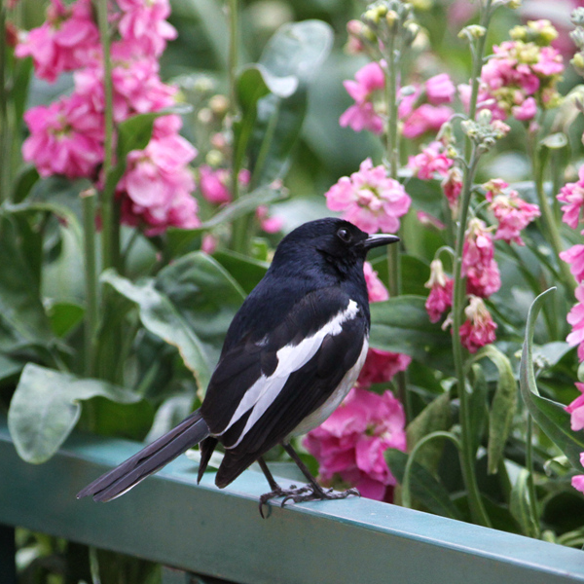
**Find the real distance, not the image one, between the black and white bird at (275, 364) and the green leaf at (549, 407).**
It's about 6.2 in.

